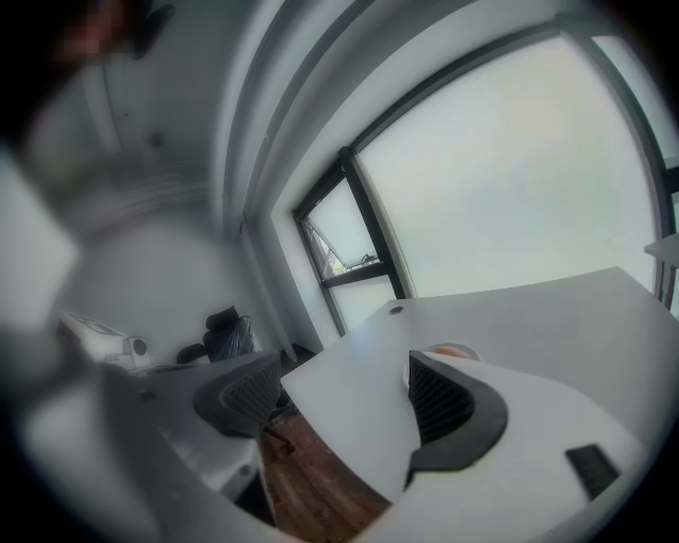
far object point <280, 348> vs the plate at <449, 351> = Point <280, 348>
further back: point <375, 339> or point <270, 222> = Point <270, 222>
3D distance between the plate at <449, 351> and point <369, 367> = 197 mm
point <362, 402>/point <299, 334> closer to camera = Point <362, 402>
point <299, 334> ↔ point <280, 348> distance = 431 mm
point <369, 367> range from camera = 355 mm
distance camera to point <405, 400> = 225 mm
